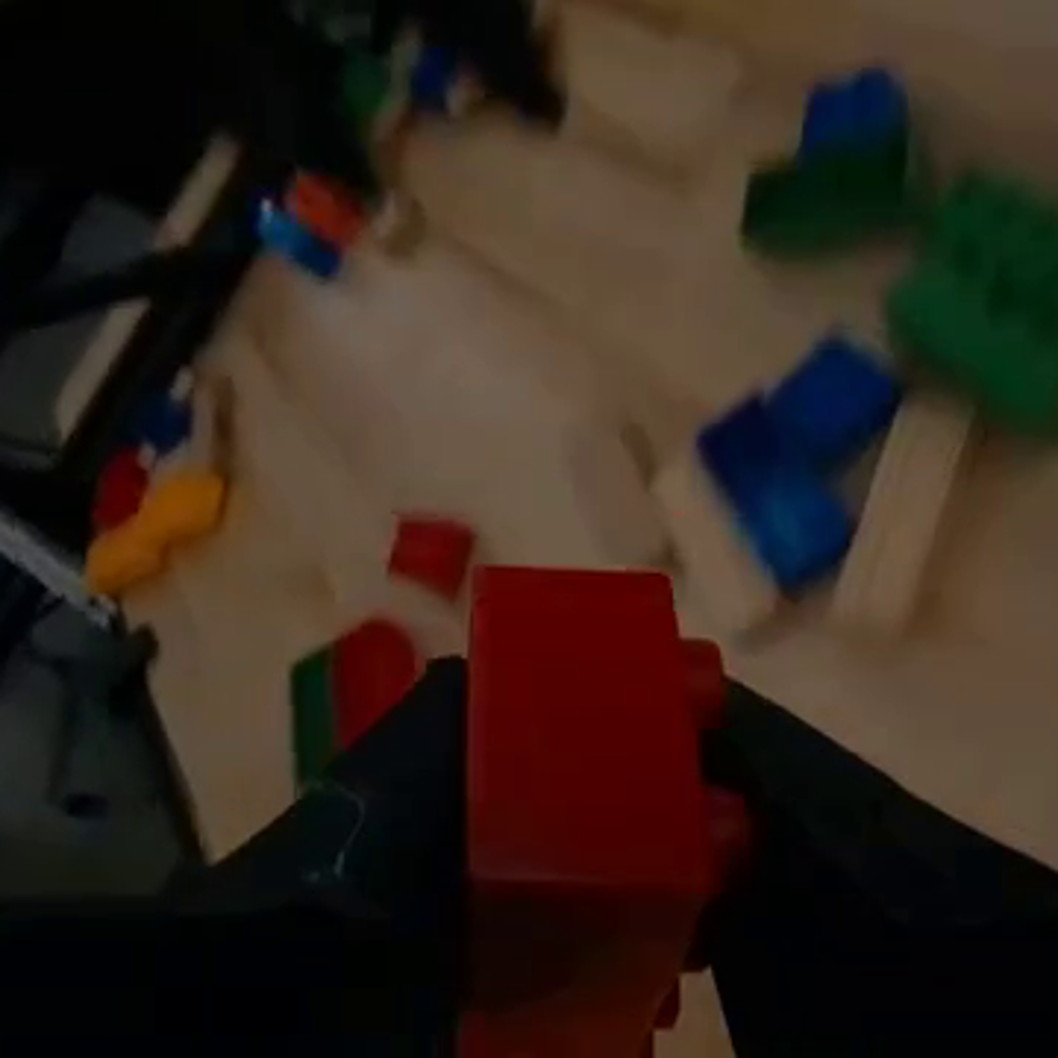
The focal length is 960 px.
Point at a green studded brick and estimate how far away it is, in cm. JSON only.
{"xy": [1003, 362], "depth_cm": 27.6}
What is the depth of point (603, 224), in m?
0.453
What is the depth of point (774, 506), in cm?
32.2
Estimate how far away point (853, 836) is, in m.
0.066
